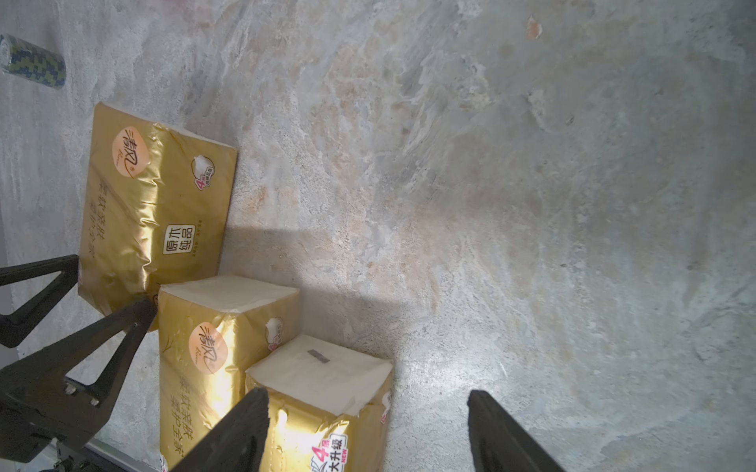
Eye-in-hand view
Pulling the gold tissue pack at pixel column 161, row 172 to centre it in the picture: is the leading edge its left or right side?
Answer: Right.
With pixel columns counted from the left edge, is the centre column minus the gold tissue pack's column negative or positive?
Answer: Positive.
